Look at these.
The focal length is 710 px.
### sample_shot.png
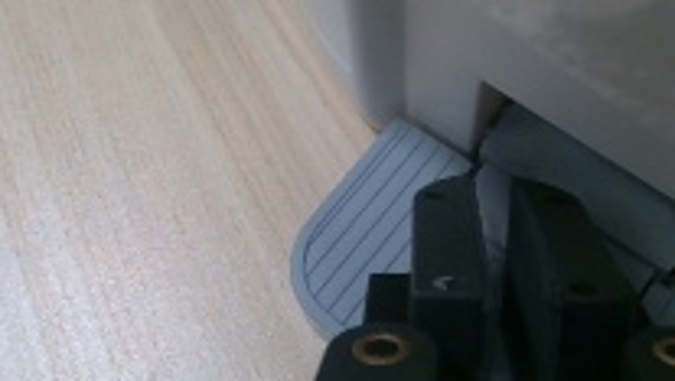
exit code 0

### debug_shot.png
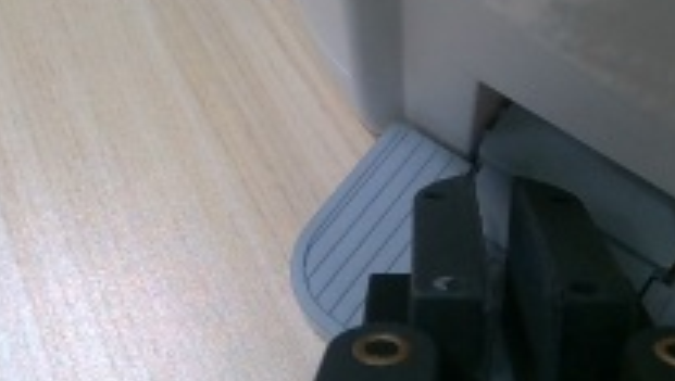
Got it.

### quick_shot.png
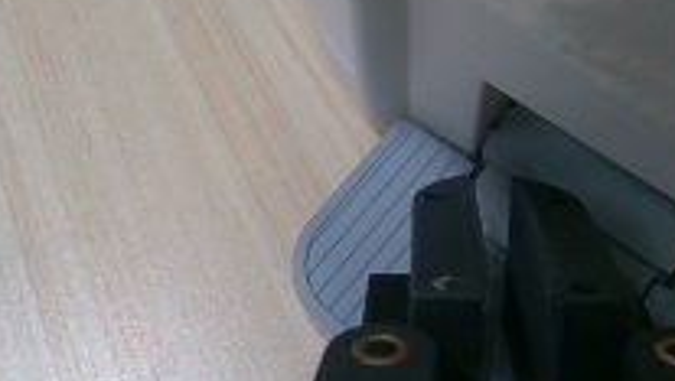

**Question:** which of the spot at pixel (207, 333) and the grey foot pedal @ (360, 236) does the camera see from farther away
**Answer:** The spot at pixel (207, 333).

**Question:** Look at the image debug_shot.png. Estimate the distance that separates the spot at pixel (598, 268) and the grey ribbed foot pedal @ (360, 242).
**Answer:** 34 mm.

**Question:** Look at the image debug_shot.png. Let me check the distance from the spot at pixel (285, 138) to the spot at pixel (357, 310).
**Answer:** 55 mm.

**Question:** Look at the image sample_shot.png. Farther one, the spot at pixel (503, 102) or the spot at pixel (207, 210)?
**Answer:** The spot at pixel (207, 210).

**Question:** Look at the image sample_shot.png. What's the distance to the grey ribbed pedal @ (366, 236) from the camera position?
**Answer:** 97 mm.

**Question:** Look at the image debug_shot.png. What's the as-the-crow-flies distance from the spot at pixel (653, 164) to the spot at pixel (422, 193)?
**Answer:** 29 mm.

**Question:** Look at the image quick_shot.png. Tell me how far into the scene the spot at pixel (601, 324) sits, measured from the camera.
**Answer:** 69 mm.

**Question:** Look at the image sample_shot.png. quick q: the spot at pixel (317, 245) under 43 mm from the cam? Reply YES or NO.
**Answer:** NO.

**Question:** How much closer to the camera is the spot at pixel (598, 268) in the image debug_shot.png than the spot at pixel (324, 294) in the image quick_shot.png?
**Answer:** 22 mm.

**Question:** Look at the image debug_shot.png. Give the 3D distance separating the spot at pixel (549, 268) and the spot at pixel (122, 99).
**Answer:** 100 mm.

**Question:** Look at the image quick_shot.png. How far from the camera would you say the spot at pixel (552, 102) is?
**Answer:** 78 mm.

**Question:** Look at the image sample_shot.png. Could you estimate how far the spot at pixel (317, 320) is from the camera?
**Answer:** 94 mm.

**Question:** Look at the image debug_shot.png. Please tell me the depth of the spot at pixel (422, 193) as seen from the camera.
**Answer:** 92 mm.

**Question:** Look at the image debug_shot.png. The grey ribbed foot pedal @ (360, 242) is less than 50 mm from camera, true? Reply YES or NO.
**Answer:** NO.

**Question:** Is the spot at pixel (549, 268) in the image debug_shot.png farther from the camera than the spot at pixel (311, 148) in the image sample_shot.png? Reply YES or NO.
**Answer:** NO.

